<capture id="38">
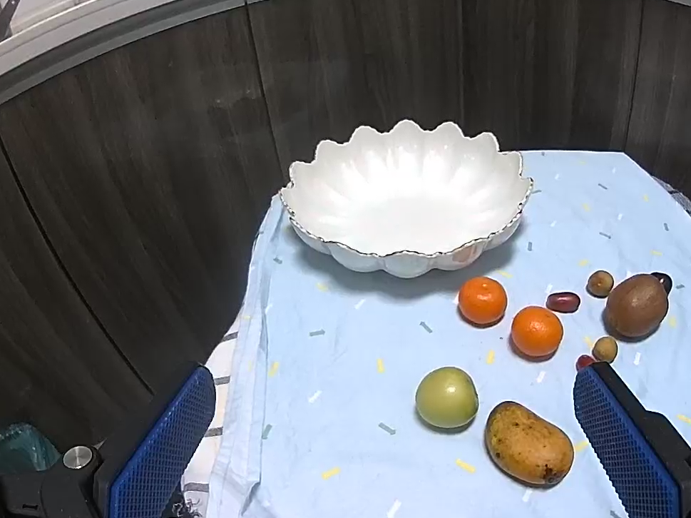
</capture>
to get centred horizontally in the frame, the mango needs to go left.
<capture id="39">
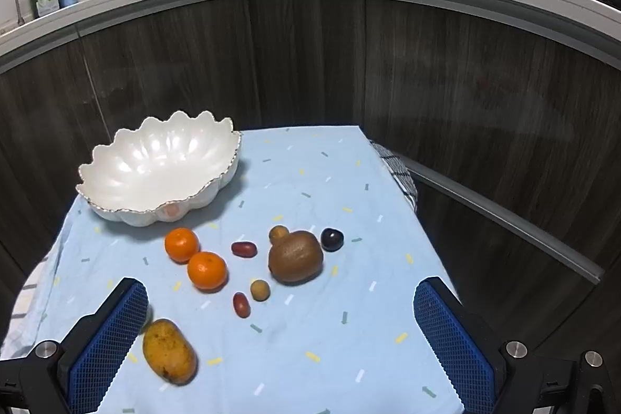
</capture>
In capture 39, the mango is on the left.
